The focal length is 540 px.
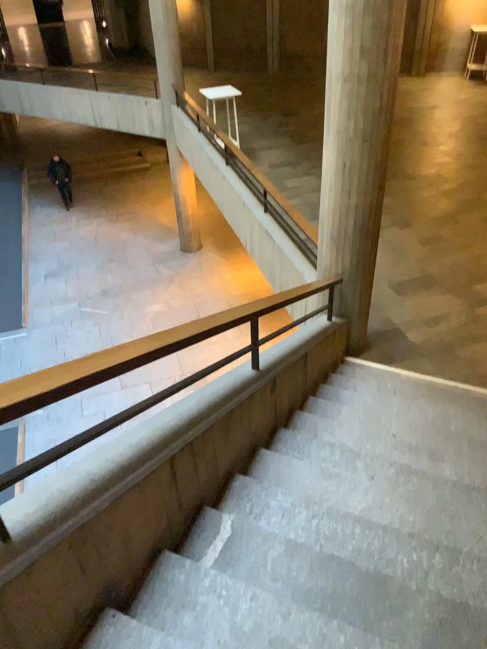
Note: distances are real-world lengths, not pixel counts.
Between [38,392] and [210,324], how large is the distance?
3.50 ft

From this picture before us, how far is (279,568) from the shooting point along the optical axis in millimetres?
2111

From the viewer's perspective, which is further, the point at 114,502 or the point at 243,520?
the point at 243,520

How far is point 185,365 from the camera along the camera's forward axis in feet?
7.36

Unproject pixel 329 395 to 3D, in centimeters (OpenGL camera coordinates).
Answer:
(68, -60, -416)

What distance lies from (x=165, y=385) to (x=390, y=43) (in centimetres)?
305

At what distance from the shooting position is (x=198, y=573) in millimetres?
2014

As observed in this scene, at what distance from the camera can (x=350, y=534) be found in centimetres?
239

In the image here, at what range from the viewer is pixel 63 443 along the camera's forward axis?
1.64m

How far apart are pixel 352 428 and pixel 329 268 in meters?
1.67

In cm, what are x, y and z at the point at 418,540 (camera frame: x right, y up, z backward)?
(80, -101, -244)

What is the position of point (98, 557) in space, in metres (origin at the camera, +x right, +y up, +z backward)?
(-0.45, -0.76, -1.70)

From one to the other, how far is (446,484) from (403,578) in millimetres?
952

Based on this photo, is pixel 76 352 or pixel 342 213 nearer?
pixel 76 352

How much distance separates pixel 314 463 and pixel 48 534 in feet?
5.91

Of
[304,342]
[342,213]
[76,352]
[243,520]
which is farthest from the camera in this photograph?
[342,213]

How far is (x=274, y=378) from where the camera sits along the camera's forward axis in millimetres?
3201

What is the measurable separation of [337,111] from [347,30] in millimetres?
554

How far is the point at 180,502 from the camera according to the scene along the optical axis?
87.9 inches

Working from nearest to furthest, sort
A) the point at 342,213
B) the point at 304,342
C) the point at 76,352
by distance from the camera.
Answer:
the point at 76,352 < the point at 304,342 < the point at 342,213

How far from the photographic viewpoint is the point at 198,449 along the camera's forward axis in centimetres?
233

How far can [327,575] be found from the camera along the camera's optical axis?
2104 mm

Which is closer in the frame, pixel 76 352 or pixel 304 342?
pixel 76 352
